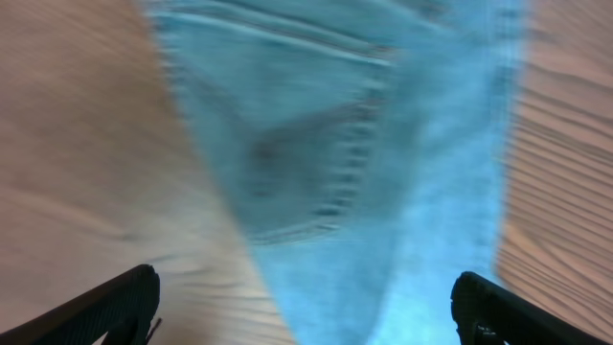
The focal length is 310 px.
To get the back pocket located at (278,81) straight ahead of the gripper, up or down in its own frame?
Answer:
up
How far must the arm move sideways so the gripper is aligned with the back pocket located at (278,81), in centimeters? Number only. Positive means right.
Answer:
-2
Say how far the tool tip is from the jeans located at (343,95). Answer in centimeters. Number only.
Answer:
15
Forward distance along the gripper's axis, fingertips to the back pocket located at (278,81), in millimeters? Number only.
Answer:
150
